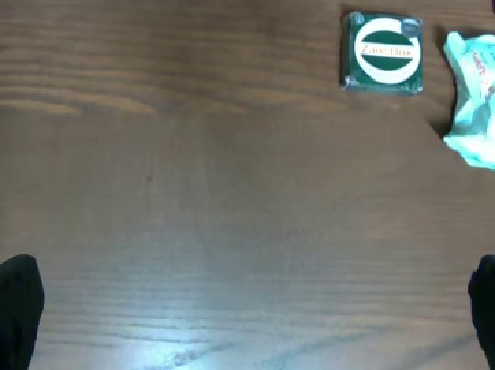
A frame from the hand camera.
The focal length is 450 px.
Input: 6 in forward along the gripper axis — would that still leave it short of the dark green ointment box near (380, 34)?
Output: yes
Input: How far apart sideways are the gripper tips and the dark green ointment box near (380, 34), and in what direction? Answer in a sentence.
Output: The left/right displacement of the dark green ointment box near (380, 34) relative to the tool tip is 107 mm right.
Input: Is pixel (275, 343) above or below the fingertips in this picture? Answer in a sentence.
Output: In the picture, pixel (275, 343) is below the fingertips.
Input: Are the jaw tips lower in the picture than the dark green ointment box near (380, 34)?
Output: Yes.
